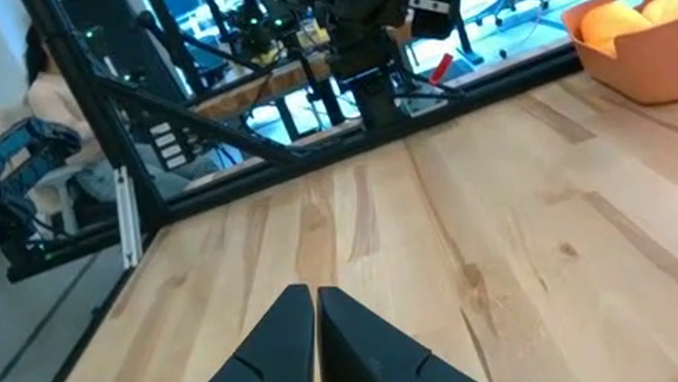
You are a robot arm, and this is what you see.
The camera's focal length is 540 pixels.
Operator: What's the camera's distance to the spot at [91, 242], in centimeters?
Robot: 80.6 cm
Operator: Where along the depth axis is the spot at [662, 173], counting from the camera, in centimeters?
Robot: 45.2 cm
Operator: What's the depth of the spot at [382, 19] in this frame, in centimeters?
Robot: 55.1 cm
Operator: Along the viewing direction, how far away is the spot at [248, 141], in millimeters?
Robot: 751 mm
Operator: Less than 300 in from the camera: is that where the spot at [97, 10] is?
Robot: yes
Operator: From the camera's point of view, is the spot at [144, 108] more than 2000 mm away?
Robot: no
